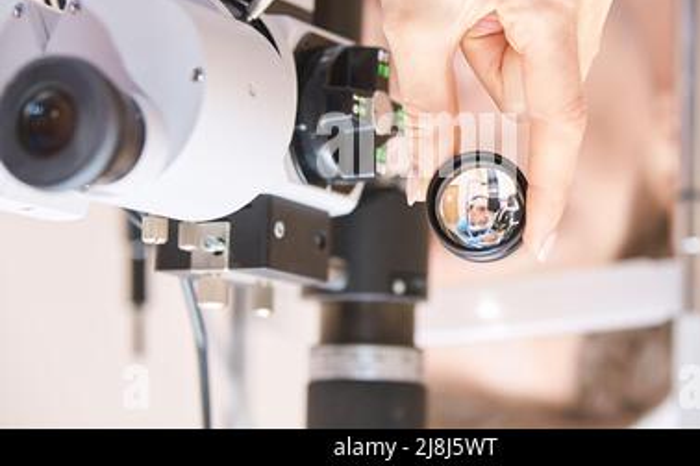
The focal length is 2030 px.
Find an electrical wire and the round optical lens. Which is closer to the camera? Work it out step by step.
Electrical wire: pixel (199, 348), depth ≈ 76.0 cm
Round optical lens: pixel (478, 206), depth ≈ 61.2 cm
Depths: 61.2 < 76.0
Closer to the camera: round optical lens
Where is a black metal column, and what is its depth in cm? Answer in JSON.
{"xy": [380, 219], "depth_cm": 77.2}
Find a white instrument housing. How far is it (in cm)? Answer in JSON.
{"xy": [193, 97], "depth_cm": 58.6}
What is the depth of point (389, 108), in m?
0.67
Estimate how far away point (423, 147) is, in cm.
65.2
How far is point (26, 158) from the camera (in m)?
0.56
